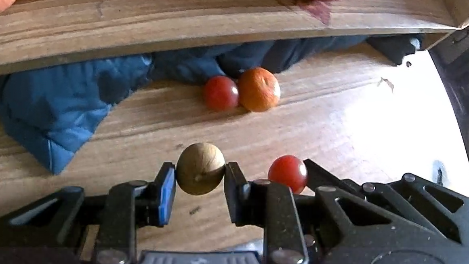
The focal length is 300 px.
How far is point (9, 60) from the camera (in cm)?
12.4
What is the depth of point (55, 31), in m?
0.14
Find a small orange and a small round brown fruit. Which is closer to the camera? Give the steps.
Small orange: pixel (258, 86), depth ≈ 20.7 cm
Small round brown fruit: pixel (200, 166), depth ≈ 14.3 cm
Comparison: 14.3 < 20.7
Closer to the camera: small round brown fruit
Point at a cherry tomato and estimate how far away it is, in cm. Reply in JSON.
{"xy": [287, 170], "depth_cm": 16.3}
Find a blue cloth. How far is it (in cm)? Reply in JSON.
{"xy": [51, 110], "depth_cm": 15.3}
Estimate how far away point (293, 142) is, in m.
0.23
